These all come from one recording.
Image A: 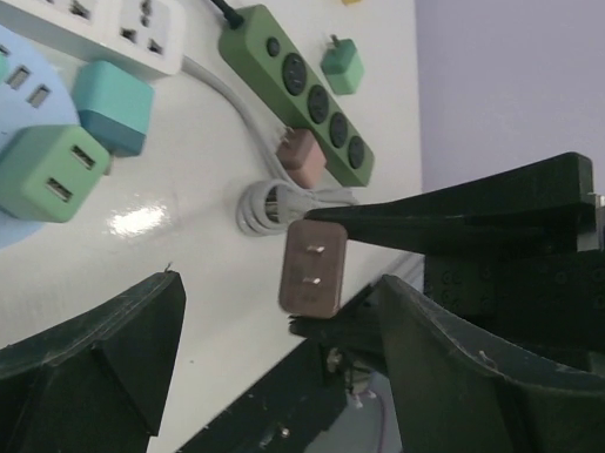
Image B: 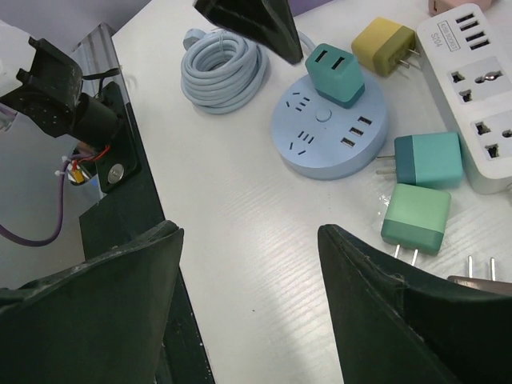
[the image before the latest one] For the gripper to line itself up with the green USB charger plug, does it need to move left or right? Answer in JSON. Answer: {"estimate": "left"}
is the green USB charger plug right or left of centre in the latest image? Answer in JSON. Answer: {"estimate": "right"}
